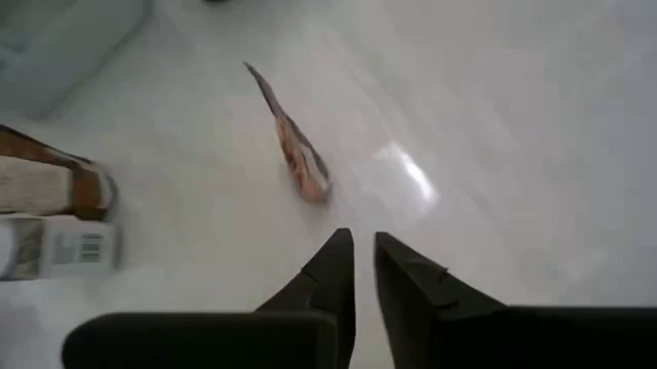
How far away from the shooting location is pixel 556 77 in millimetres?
283

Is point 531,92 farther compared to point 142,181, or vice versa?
point 142,181

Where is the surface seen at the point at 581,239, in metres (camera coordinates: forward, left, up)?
(0.256, -0.193, -0.042)

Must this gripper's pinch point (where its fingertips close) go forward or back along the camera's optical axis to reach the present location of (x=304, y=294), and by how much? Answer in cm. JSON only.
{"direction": "back", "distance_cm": 4.6}

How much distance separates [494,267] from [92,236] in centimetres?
32.5

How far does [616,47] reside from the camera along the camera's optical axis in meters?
0.282

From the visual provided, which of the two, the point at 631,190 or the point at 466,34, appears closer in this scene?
the point at 631,190

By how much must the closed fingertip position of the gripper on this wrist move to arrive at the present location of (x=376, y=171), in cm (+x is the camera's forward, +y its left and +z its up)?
(17.8, -2.6, 3.1)

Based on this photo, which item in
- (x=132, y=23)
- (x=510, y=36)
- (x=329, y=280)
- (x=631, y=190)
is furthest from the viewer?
(x=132, y=23)

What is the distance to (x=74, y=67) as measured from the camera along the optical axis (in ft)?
1.040

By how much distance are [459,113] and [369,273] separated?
0.158 metres

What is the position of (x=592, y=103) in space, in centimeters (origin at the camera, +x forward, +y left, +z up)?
(27.5, -21.7, 6.9)

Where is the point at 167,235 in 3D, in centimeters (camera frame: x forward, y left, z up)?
(29.9, 15.0, -4.5)

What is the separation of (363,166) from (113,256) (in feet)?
0.769

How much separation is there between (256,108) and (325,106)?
0.066 meters

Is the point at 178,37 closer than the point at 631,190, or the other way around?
the point at 631,190

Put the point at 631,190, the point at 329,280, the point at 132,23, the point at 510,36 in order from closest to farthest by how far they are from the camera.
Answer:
1. the point at 329,280
2. the point at 631,190
3. the point at 510,36
4. the point at 132,23

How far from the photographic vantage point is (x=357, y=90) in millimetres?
304

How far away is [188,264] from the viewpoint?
29.2 cm

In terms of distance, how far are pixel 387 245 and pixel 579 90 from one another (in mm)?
286

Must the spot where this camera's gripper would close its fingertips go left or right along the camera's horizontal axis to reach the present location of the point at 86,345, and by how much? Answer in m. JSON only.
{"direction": "left", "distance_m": 0.037}

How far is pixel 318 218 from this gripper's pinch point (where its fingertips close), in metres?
0.178

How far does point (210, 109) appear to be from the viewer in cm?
31.9

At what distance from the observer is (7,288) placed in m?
0.308

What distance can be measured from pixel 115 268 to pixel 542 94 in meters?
0.404

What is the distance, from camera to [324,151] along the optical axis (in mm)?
297

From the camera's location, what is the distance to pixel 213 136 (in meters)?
0.313
